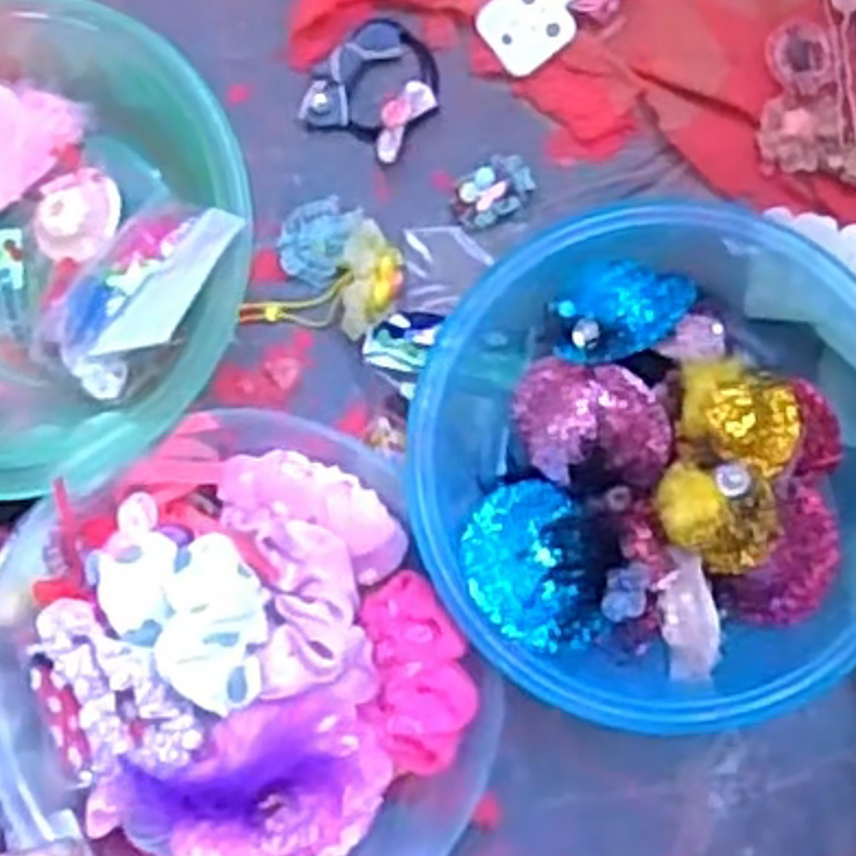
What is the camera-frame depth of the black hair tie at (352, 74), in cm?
66.3
